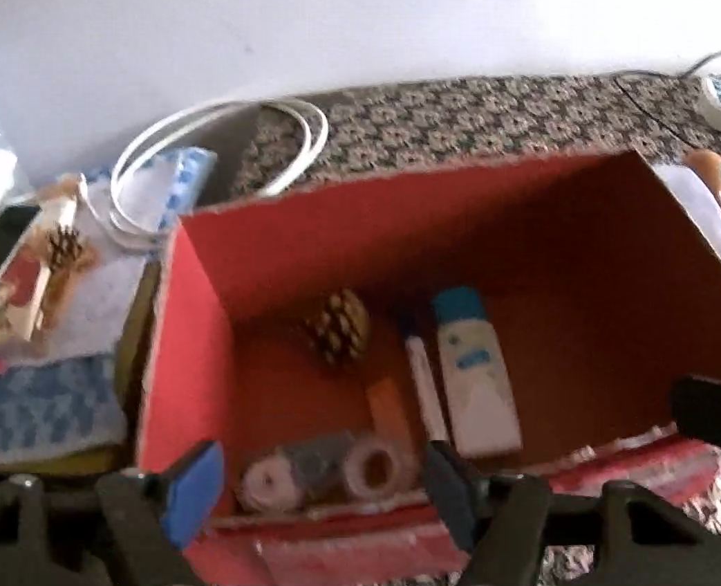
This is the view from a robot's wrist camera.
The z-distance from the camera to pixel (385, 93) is 59.1 cm.
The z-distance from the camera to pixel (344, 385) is 33.5 cm.
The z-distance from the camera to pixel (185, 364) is 25.4 cm.
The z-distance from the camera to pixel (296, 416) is 32.5 cm.
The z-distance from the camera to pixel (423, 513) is 16.0 cm.
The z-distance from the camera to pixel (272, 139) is 55.5 cm.
